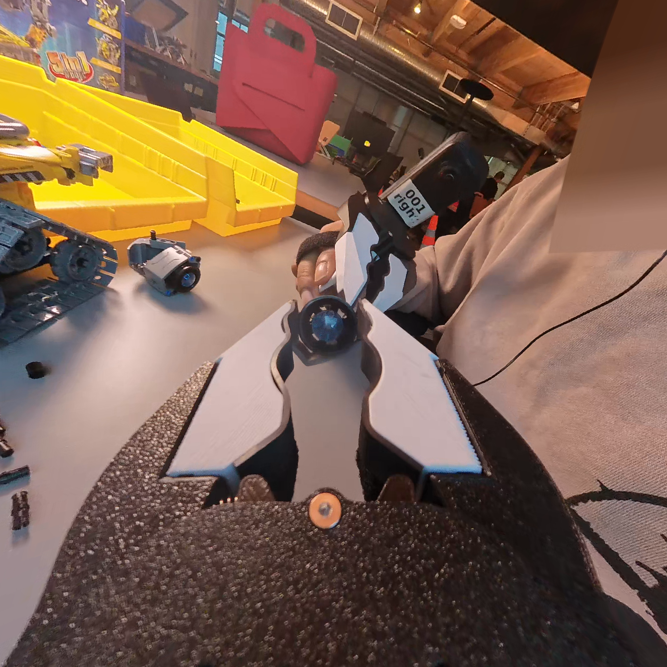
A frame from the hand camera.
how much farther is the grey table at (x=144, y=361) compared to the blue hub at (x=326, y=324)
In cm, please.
7.9 cm.
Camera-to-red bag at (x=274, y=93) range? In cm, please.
83.3 cm.
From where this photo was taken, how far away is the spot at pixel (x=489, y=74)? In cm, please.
478.0 cm.
